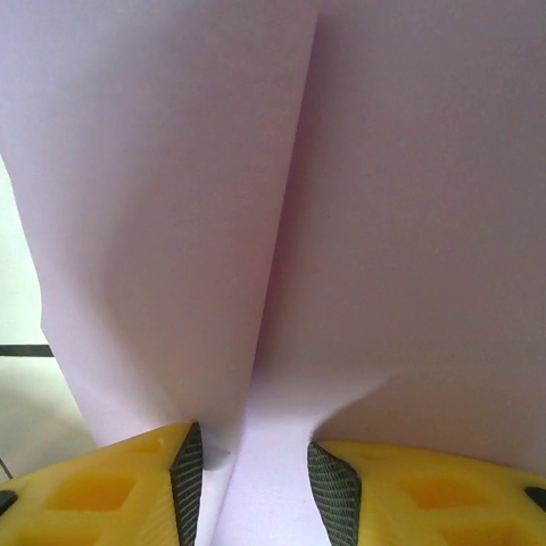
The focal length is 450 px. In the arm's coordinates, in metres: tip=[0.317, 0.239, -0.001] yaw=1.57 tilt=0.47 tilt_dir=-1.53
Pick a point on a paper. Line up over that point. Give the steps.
Paper: at (453, 201)
Going straight down, the gripper lands at: (268, 443)
Gap right in the image ≈ 0.027 m
Gap up in the image ≈ 0.056 m
Image right, in the arm's axes = (cos(yaw), sin(yaw)) = (cos(1.57), sin(1.57)) = (0.001, 1.000)
Image up, in the arm's axes = (-sin(yaw), cos(yaw)) = (-1.000, 0.001)
Move = gap right × image right + gap up × image up = 0.027 × (0.001, 1.000) + 0.056 × (-1.000, 0.001) = (-0.056, 0.027) m
Goal = tip + move = (0.317, 0.239) + (-0.056, 0.027) = (0.261, 0.266) m
Distance to move = √((-0.056)² + 0.027²) = 0.062 m
Already lined up (within 0.02 m)? 0.062 ≥ 0.02, so no
